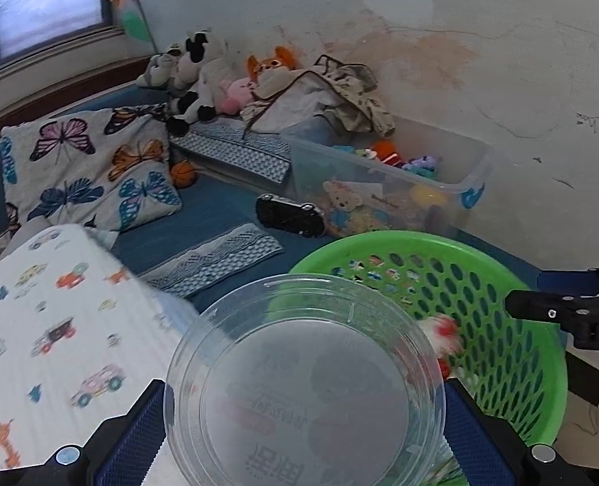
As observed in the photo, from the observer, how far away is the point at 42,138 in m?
0.827

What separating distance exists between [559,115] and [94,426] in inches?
36.95

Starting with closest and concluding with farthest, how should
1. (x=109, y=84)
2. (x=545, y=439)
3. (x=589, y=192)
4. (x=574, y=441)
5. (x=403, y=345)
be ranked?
(x=403, y=345) < (x=545, y=439) < (x=589, y=192) < (x=574, y=441) < (x=109, y=84)

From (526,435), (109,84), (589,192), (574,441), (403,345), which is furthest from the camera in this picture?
(109,84)

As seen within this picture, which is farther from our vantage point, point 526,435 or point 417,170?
point 417,170

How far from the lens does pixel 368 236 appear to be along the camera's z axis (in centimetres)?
35.8

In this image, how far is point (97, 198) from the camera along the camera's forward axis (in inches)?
36.17

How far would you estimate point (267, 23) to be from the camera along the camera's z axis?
983 millimetres

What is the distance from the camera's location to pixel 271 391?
0.116m

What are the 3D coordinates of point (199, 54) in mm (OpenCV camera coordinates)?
(-336, -654, 1044)

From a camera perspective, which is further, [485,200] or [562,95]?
[485,200]

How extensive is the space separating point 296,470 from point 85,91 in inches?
62.36

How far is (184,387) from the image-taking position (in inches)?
4.43

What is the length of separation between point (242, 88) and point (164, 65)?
0.365 m

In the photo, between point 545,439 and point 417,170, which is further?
point 417,170

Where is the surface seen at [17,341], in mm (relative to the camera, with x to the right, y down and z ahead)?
(-289, 89, 262)

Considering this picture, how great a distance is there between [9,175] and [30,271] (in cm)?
72.9

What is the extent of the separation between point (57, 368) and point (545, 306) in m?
0.376

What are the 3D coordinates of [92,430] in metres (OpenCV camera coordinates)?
(-0.155, 0.133, 0.198)

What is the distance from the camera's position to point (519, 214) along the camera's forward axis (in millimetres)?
769

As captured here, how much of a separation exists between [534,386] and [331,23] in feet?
3.229

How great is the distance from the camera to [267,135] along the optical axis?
956mm

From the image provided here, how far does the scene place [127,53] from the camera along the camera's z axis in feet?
5.224
